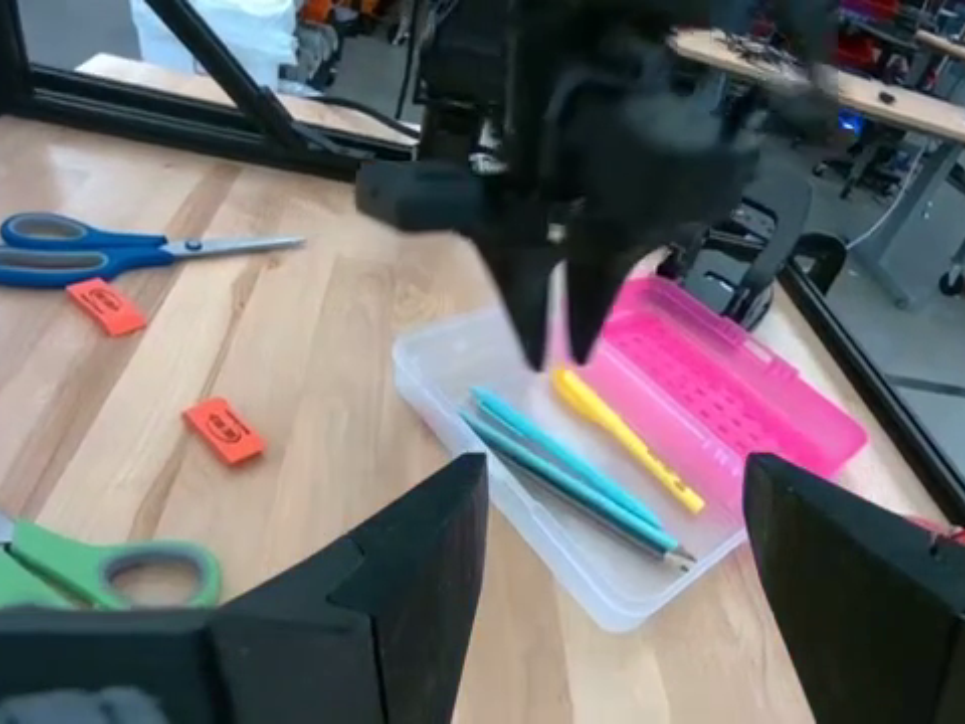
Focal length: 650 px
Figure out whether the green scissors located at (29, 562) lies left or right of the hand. Left.
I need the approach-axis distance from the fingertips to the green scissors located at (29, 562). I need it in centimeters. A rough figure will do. Approximately 12 cm.
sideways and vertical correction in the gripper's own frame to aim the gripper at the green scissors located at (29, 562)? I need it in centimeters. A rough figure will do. Left 22 cm / down 11 cm.
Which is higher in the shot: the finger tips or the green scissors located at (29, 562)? The finger tips.
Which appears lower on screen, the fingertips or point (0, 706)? Point (0, 706).
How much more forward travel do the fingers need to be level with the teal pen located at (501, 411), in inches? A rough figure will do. Approximately 11 in.
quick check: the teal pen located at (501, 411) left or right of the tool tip Left.
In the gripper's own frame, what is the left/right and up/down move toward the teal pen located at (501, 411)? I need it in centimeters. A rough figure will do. Left 4 cm / down 11 cm.
